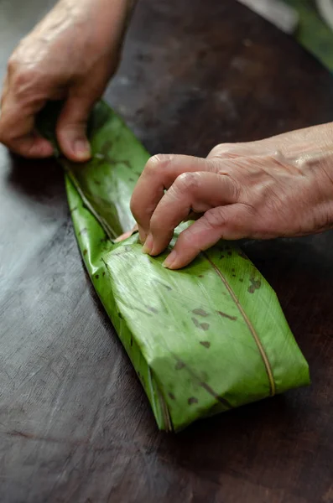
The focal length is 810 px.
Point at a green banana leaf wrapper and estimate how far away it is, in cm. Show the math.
Location: (174, 311)
Edges: (46, 110), (250, 401)
Size in pixels = √((250 - 46)² + (401 - 110)²) = 355 px
Real size ≈ 25.0 cm
Depth = focal length · real size / size in pixels = 810 · 25.0 / 355 = 57.0 cm
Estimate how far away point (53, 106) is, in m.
0.769
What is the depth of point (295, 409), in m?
0.564
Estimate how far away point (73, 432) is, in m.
0.550
